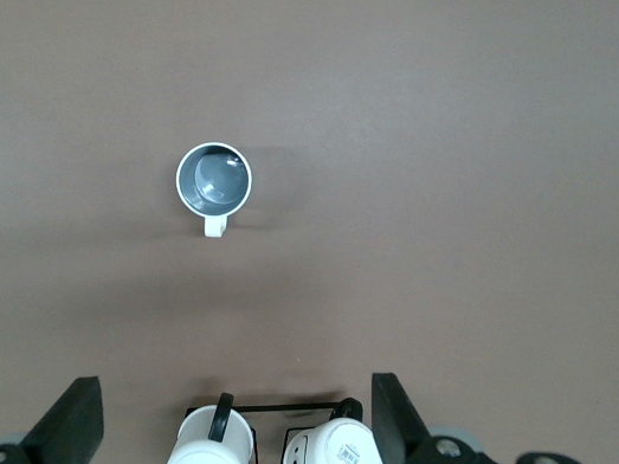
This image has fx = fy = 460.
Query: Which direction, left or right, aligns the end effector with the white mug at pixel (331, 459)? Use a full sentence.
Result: Relative to the end effector, the white mug at pixel (331, 459) falls on the right.
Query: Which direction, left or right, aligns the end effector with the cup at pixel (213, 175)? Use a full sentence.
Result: Relative to the end effector, the cup at pixel (213, 175) falls on the left.
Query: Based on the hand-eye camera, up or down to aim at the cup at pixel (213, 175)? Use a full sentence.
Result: For the fingers to point right at the cup at pixel (213, 175), the wrist-cam view says move up.
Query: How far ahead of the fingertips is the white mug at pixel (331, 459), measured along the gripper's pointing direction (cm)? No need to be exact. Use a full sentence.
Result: The forward offset of the white mug at pixel (331, 459) from the gripper's fingertips along the tool axis is 28 centimetres.
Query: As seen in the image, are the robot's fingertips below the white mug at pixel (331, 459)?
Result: No.
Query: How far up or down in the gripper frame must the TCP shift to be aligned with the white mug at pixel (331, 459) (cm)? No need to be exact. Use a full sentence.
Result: In the wrist camera image, the vertical offset of the white mug at pixel (331, 459) from the gripper's pointing line is 23 centimetres down.
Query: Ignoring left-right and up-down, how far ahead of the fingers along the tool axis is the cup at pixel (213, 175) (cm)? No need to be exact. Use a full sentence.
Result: The fingertips would draw level with the cup at pixel (213, 175) after a forward move of 44 centimetres.
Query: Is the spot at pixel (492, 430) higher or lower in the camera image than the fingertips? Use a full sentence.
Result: In the camera image, the spot at pixel (492, 430) appears lower than the fingertips.
